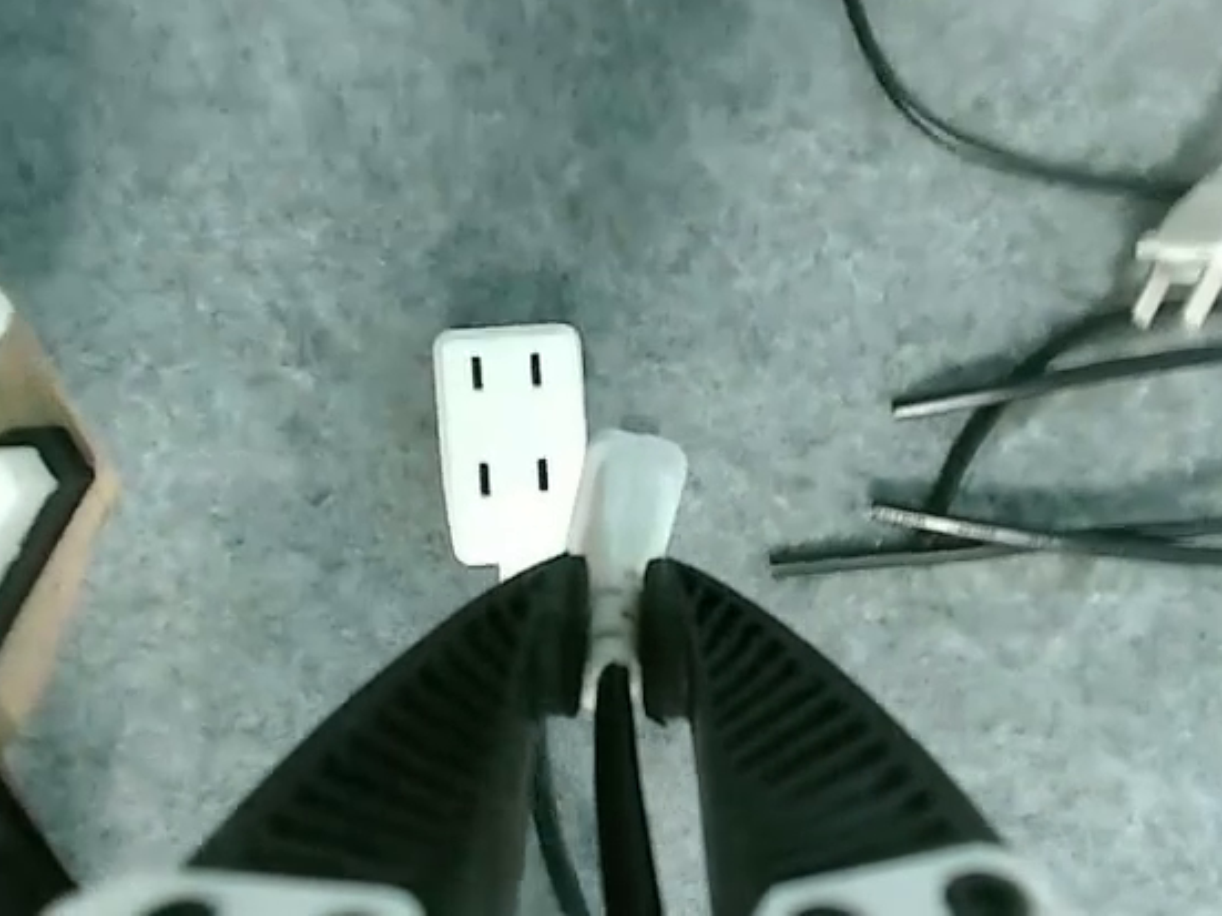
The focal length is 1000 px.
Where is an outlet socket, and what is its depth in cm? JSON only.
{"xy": [508, 431], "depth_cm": 20.4}
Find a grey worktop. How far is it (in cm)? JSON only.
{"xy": [220, 187], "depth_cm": 21.4}
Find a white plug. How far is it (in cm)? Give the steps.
Position in the image: (626, 491)
Edge pixels: (581, 710), (644, 433)
Size in pixels = sqrt((644 - 581)^2 + (710 - 433)^2) = 284 px
Physical size ≈ 3.9 cm
Distance = focal length * physical size / size in pixels = 1000 * 3.9 / 284 = 13.7 cm
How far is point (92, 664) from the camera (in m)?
0.213
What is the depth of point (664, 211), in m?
0.224
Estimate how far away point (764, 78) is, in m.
0.226
